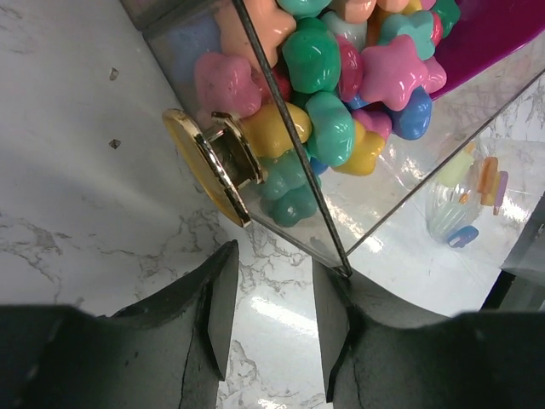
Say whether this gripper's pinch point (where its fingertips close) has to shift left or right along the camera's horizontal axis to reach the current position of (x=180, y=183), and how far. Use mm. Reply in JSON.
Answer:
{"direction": "left", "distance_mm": 37}

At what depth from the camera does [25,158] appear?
103 millimetres

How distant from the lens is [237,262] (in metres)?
0.14

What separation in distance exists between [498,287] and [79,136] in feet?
1.36

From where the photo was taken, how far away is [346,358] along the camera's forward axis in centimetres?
7.5

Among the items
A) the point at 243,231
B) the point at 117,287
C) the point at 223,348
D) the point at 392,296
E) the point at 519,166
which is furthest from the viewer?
the point at 519,166

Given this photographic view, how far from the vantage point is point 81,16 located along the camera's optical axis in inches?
3.98

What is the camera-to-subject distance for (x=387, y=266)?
0.737ft

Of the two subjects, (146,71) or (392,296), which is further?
(146,71)

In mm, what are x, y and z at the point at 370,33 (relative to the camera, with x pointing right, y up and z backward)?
(35, 65, -124)

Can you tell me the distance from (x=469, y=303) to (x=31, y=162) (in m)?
0.35

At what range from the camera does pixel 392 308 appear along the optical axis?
0.07m

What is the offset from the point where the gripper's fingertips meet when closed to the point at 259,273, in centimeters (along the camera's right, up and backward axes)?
(-0.7, -1.5, -1.7)

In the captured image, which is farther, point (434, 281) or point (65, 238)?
point (434, 281)

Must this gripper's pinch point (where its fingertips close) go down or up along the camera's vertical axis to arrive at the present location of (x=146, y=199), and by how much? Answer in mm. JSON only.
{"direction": "up", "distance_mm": 21}

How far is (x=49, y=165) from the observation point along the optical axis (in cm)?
10.7

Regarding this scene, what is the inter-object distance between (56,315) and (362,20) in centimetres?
12.2

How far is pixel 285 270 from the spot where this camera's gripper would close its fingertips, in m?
0.03

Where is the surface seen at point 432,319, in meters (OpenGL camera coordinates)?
(0.030, -0.022, -0.065)

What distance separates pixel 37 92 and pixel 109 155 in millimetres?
27

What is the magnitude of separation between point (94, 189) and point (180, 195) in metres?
0.03

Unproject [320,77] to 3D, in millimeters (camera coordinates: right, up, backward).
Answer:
(14, 40, -105)

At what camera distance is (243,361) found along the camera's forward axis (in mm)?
176

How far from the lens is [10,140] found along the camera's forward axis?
0.10 meters

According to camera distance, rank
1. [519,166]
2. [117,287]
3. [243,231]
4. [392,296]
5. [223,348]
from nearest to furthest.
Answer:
1. [392,296]
2. [223,348]
3. [117,287]
4. [243,231]
5. [519,166]

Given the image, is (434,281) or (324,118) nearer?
(324,118)

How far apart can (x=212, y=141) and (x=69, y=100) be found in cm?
5.2
